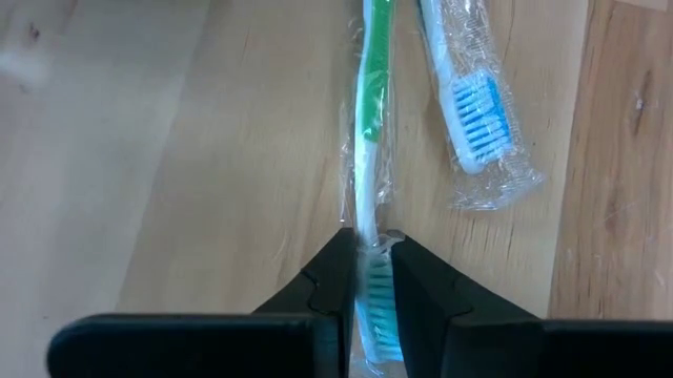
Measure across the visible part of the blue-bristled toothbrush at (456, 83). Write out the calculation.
Physical size ~ 1.6 cm
Edge pixels: (438, 89), (491, 74)
Size in pixels = sqrt((491 - 438)**2 + (89 - 74)**2) = 55 px
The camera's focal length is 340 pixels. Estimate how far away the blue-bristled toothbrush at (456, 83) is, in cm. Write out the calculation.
Distance from the camera = focal length * physical size / size in pixels = 340 * 1.6 / 55 = 9.9 cm
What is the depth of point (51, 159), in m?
0.101
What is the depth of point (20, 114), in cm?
10.2
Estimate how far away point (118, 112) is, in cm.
10.4
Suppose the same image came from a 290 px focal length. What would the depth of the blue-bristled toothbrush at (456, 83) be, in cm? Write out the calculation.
Distance from the camera = focal length * physical size / size in pixels = 290 * 1.6 / 55 = 8.4 cm
